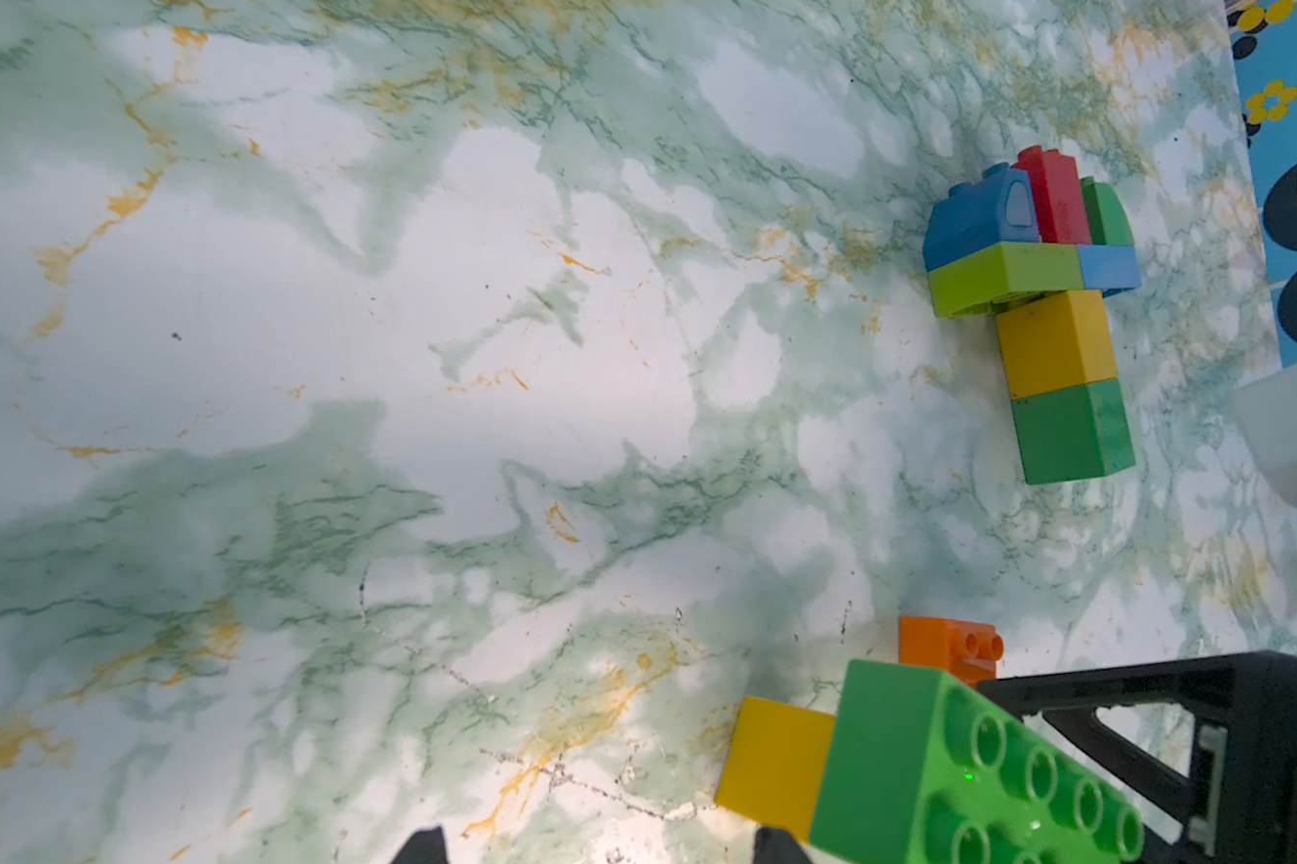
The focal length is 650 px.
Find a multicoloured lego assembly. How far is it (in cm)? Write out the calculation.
Position in the image: (1028, 248)
Edge pixels: (1007, 166), (1085, 478)
Size in pixels = √((1085 - 1007)² + (478 - 166)²) = 322 px
Real size ≈ 12.9 cm
Distance from the camera = focal length · real size / size in pixels = 650 · 12.9 / 322 = 26.0 cm
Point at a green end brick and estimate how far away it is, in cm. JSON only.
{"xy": [957, 805], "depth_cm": 10.6}
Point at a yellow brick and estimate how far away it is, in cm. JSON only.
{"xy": [1054, 333], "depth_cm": 28.7}
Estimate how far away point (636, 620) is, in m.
0.191
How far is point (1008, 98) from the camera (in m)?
0.336
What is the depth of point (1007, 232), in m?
0.258
